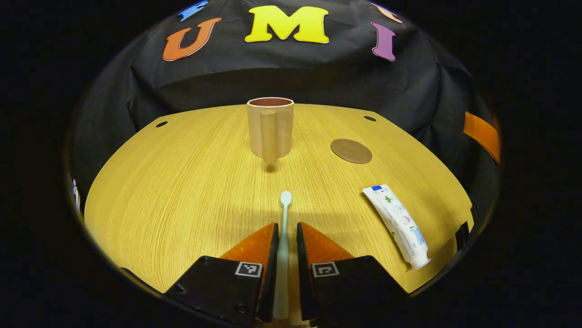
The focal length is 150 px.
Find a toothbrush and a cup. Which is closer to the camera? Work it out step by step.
Toothbrush: at (283, 246), depth ~ 11.4 cm
Cup: at (269, 110), depth ~ 17.5 cm
Comparison: 11.4 < 17.5
Answer: toothbrush
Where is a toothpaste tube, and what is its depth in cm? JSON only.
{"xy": [403, 228], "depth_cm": 12.0}
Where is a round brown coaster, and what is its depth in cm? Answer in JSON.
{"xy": [348, 148], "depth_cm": 27.9}
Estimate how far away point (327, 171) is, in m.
0.223
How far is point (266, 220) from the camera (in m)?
0.153
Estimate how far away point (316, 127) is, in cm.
35.3
